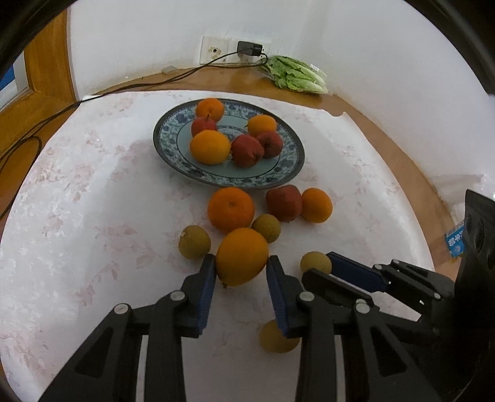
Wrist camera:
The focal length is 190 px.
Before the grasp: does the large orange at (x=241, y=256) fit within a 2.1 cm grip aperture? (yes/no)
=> no
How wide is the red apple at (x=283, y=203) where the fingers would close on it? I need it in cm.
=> 3.1 cm
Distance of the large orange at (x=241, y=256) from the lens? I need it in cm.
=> 10.7 cm
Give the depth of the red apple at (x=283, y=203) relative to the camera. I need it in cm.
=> 15.2 cm
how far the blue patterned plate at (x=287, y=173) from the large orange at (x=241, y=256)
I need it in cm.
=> 11.6 cm
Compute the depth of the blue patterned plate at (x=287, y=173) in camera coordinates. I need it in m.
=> 0.190 m
